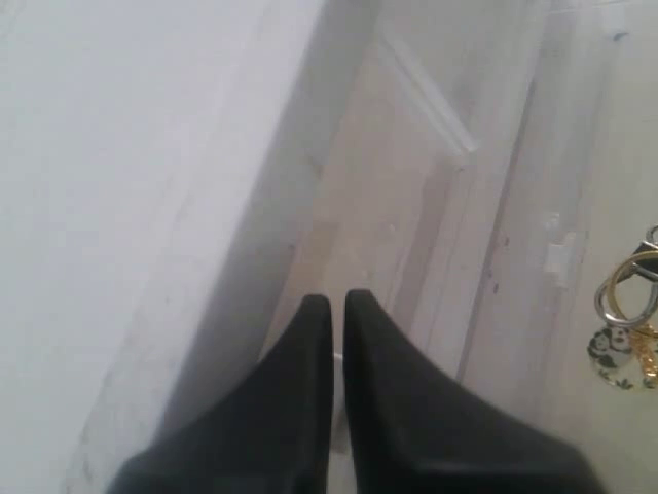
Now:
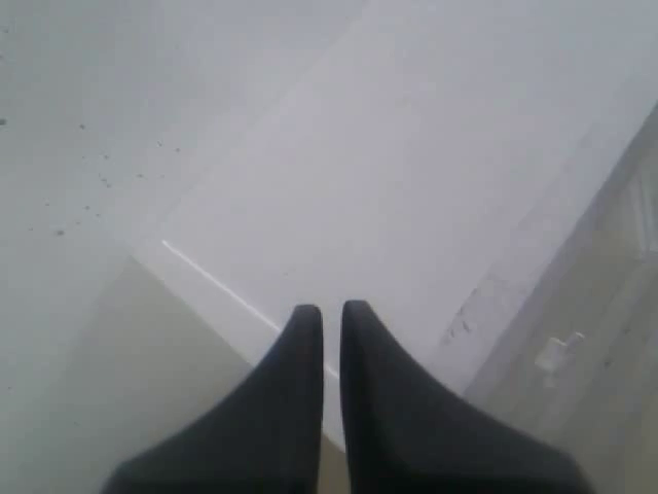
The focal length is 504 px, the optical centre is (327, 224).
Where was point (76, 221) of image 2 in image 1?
out of view
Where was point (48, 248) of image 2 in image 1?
out of view
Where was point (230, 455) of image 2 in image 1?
on the gripper
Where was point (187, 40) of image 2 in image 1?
out of view
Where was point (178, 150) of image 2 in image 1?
out of view
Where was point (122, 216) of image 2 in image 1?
out of view
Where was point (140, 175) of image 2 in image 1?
out of view
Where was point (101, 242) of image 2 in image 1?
out of view
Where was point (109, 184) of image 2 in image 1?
out of view
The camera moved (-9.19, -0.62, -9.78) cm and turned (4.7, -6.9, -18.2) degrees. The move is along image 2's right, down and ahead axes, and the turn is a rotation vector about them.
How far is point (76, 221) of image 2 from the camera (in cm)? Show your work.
Match in image 1: out of view, so can't triangulate
Depth ≈ 33.2 cm
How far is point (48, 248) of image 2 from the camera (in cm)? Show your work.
Match in image 1: out of view, so can't triangulate
Depth ≈ 32.6 cm
